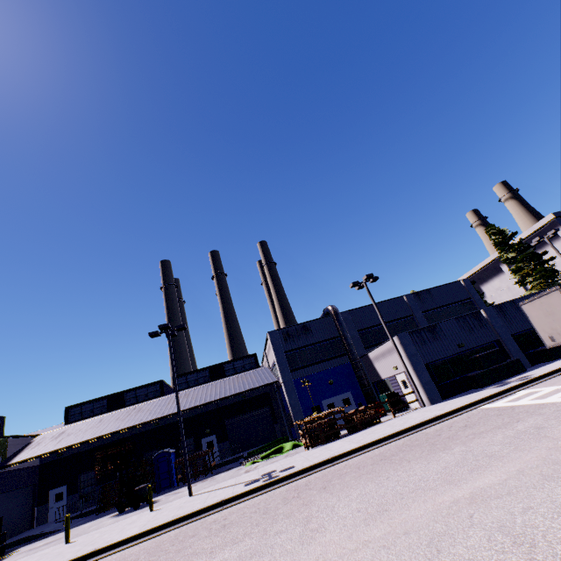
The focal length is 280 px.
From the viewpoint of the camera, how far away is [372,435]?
1512 centimetres

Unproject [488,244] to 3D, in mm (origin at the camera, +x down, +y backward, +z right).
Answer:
(-7171, -56656, 42050)

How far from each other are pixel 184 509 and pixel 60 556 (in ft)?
17.0

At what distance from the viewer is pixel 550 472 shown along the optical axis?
18.9ft

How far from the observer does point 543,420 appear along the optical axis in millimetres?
9062

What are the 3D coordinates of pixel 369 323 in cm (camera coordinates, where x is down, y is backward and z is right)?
(454, -2997, 951)

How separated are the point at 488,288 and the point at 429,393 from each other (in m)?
44.6

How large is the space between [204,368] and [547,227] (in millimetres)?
53003

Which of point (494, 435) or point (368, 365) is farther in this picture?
point (368, 365)

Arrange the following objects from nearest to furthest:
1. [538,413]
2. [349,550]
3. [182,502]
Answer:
1. [349,550]
2. [538,413]
3. [182,502]

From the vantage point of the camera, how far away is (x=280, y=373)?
2648 centimetres

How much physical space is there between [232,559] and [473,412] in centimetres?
1264

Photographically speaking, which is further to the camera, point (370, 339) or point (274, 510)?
point (370, 339)

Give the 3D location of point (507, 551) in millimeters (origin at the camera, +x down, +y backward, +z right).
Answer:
(3863, -3994, 3239)

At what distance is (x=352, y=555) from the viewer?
205 inches

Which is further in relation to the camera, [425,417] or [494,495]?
[425,417]

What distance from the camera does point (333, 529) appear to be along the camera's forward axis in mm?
6469

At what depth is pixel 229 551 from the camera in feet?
23.7

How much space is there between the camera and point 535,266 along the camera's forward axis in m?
29.3

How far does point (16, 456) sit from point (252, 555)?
29.3 metres

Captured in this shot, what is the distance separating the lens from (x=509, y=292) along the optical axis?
4891cm

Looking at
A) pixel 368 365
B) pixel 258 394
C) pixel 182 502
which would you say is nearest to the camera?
pixel 182 502

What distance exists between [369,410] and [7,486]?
3058 centimetres
